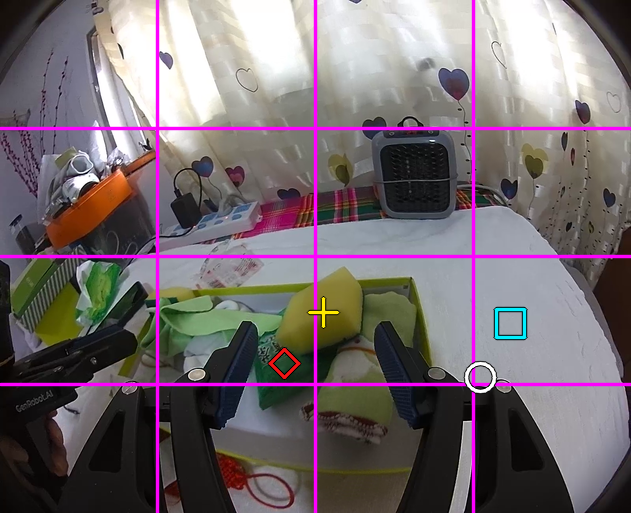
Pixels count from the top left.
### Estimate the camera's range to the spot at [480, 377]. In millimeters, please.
That's 132 mm.

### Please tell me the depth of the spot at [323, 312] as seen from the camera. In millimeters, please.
Around 148 mm.

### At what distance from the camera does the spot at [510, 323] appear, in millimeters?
About 155 mm.

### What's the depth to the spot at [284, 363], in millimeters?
Depth: 163 mm.

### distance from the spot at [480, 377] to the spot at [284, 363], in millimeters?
Just about 147 mm.

